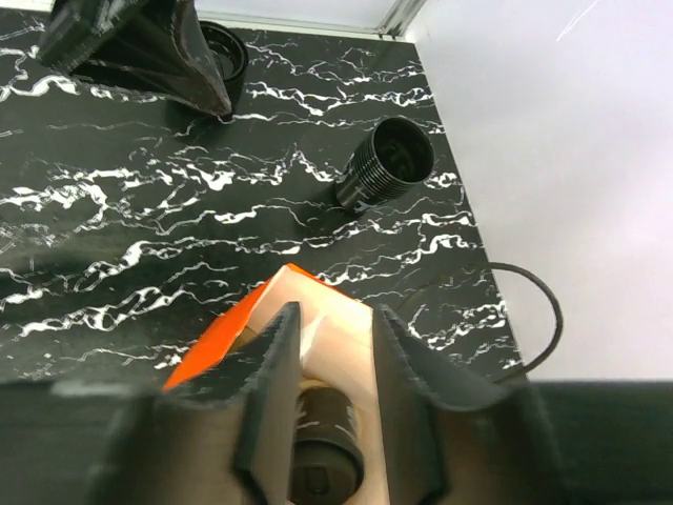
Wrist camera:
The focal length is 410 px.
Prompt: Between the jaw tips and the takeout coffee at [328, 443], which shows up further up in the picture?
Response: the jaw tips

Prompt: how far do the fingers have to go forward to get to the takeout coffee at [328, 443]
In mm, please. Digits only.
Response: 29

